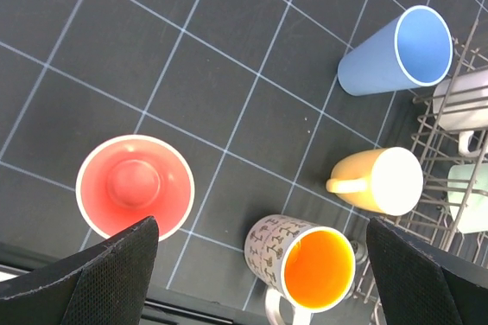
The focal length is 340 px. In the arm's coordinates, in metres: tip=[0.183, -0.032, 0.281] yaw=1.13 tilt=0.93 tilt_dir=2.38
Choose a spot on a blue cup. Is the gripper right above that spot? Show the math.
Blue cup: pixel (409, 54)
Going straight down, the gripper lands at: (174, 199)
Error right in the image: about 0.280 m
Error up in the image: about 0.181 m
Image right, in the arm's axes = (cos(yaw), sin(yaw)) = (cos(1.13), sin(1.13)) = (0.427, 0.904)
Image up, in the arm's axes = (-sin(yaw), cos(yaw)) = (-0.904, 0.427)
Move = error right * image right + error up * image up = 0.280 * (0.427, 0.904) + 0.181 * (-0.904, 0.427) = (-0.044, 0.330) m
Target = tip + move = (0.183, -0.032) + (-0.044, 0.330) = (0.139, 0.298) m
Distance to move = sqrt((-0.044)^2 + 0.330^2) = 0.333 m
Lined up (within 0.02 m)? 0.333 >= 0.02, so no
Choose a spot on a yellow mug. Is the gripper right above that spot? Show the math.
Yellow mug: pixel (381, 181)
Going straight down, the gripper lands at: (174, 199)
Error right in the image: about 0.216 m
Error up in the image: about 0.020 m
Image right, in the arm's axes = (cos(yaw), sin(yaw)) = (cos(1.13), sin(1.13)) = (0.427, 0.904)
Image up, in the arm's axes = (-sin(yaw), cos(yaw)) = (-0.904, 0.427)
Move = error right * image right + error up * image up = 0.216 * (0.427, 0.904) + 0.020 * (-0.904, 0.427) = (0.074, 0.204) m
Target = tip + move = (0.183, -0.032) + (0.074, 0.204) = (0.257, 0.172) m
Distance to move = sqrt(0.074^2 + 0.204^2) = 0.217 m
Lined up (within 0.02 m)? 0.217 >= 0.02, so no
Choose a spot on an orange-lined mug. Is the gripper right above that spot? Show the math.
Orange-lined mug: pixel (304, 260)
Going straight down, the gripper lands at: (174, 199)
Error right in the image: about 0.156 m
Error up in the image: about -0.081 m
Image right, in the arm's axes = (cos(yaw), sin(yaw)) = (cos(1.13), sin(1.13)) = (0.427, 0.904)
Image up, in the arm's axes = (-sin(yaw), cos(yaw)) = (-0.904, 0.427)
Move = error right * image right + error up * image up = 0.156 * (0.427, 0.904) + (-0.081) * (-0.904, 0.427) = (0.140, 0.106) m
Target = tip + move = (0.183, -0.032) + (0.140, 0.106) = (0.323, 0.074) m
Distance to move = sqrt(0.140^2 + 0.106^2) = 0.176 m
Lined up (within 0.02 m)? 0.176 >= 0.02, so no
